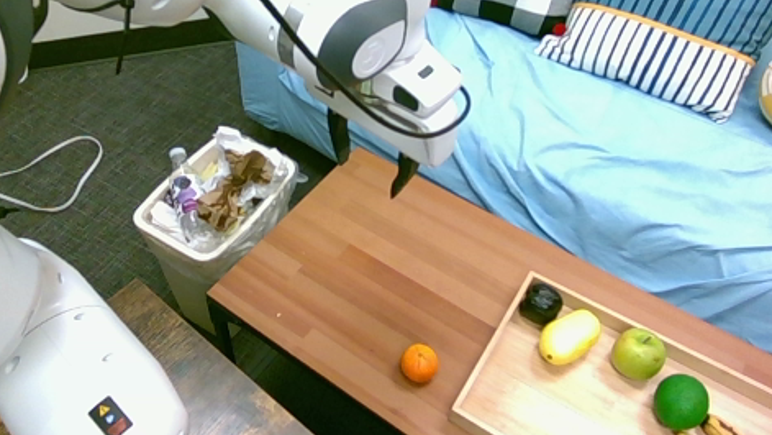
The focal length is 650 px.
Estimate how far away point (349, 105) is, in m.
0.776
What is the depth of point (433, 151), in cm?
71.2
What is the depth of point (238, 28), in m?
0.631
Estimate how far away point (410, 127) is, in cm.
72.0
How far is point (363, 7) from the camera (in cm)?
56.1
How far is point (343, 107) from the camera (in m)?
0.787
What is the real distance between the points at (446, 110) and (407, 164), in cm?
10.2
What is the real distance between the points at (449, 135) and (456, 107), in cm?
3.1
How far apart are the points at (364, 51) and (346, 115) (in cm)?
23.5
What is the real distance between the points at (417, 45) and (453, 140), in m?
0.120
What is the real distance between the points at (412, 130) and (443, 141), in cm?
3.7
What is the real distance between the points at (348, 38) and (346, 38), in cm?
0.1
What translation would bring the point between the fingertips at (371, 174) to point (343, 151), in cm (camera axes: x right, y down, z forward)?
-3.7, -3.0, -0.3
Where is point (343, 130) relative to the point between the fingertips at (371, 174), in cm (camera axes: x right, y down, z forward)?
-3.8, -5.6, -2.9
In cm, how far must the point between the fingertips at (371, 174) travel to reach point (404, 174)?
7.4
